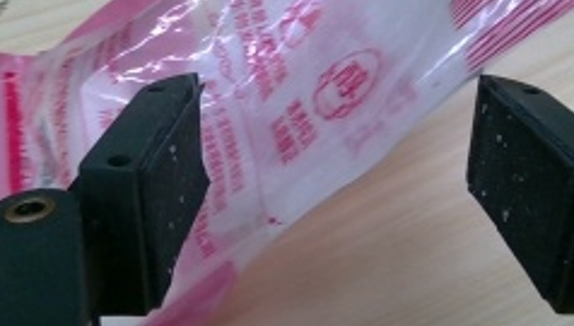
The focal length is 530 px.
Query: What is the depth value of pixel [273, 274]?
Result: 7.0 in
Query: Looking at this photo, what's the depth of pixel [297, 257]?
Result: 7.1 in
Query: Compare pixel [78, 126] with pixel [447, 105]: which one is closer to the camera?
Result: pixel [78, 126]
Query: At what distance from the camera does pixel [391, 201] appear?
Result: 7.4 in
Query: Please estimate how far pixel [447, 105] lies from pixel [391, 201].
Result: 2.0 in
